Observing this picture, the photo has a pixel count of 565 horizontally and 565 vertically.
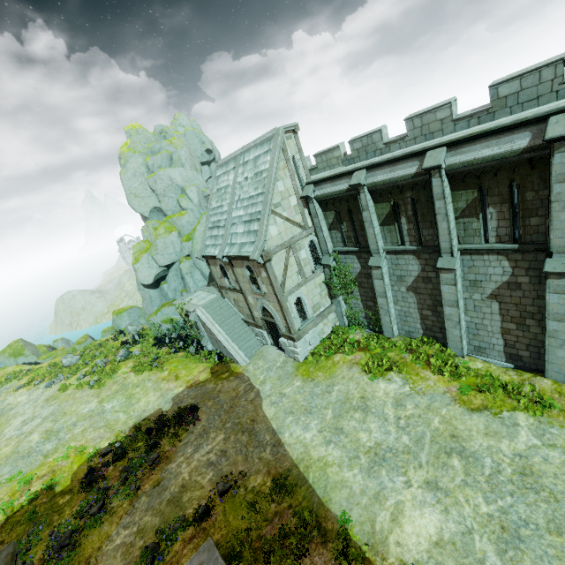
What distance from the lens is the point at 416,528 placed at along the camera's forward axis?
8.70m

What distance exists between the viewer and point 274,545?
9.72 metres

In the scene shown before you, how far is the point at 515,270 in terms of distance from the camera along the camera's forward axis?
11383 millimetres

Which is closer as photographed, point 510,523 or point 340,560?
point 510,523

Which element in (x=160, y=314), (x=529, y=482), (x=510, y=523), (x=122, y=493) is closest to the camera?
(x=510, y=523)

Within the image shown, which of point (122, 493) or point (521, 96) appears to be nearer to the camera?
point (521, 96)

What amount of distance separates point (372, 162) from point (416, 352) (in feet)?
33.0

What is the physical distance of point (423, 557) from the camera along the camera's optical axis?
808cm

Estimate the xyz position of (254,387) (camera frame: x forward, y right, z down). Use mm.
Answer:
(17609, -1733, 6576)

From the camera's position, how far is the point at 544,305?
36.4ft

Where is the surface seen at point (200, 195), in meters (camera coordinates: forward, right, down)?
(29.08, -8.41, -8.95)

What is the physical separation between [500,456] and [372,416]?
15.4 ft

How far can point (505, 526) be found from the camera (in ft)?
26.3

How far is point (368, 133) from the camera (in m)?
16.7

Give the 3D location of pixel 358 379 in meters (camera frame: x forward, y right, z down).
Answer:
(15.19, 4.11, 5.20)

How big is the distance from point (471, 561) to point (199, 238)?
2696cm

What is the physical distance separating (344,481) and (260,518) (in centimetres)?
346

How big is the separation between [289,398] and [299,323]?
15.1 feet

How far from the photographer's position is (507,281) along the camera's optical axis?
11734mm

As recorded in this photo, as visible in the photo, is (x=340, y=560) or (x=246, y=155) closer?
(x=340, y=560)

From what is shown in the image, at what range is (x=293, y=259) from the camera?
57.5ft

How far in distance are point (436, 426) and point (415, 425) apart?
2.59 ft

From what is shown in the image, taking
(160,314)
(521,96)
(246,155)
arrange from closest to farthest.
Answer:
(521,96) → (246,155) → (160,314)
